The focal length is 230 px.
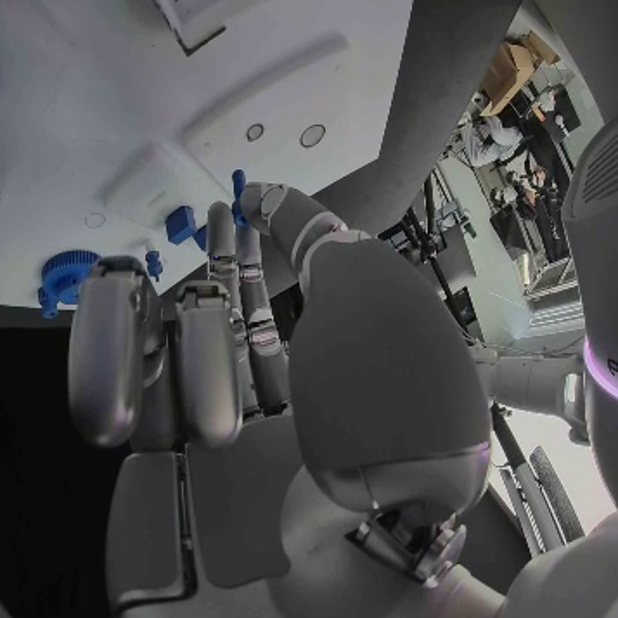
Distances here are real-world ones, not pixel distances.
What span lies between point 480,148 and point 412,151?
2501 millimetres

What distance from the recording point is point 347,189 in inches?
12.51

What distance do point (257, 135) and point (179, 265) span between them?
0.560ft

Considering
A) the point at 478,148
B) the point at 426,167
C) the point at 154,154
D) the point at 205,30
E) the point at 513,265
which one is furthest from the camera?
the point at 513,265

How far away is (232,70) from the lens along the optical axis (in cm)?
9.2

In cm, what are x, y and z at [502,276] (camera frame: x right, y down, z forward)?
(287.2, -30.8, 273.1)

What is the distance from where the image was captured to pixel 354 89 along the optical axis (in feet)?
0.458

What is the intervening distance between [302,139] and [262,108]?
50mm

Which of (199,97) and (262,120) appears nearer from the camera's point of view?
(199,97)

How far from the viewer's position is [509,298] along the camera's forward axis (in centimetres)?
274.9

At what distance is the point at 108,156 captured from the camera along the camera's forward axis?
9.1 centimetres

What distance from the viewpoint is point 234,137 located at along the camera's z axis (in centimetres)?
12.8

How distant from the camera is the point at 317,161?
0.660 feet

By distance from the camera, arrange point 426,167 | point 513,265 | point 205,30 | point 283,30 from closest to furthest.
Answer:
point 205,30
point 283,30
point 426,167
point 513,265

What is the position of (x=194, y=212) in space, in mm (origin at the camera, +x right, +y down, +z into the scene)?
(-97, -64, 175)

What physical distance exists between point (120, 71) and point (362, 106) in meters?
0.173

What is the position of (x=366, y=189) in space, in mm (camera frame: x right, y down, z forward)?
(93, -153, 347)

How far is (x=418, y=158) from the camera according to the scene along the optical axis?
0.318 meters

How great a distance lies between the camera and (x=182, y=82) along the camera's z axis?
8.3 cm

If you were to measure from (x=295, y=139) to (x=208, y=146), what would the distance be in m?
0.067

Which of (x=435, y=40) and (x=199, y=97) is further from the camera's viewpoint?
(x=435, y=40)

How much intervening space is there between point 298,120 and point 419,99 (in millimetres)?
151

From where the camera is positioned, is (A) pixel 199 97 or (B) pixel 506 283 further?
(B) pixel 506 283
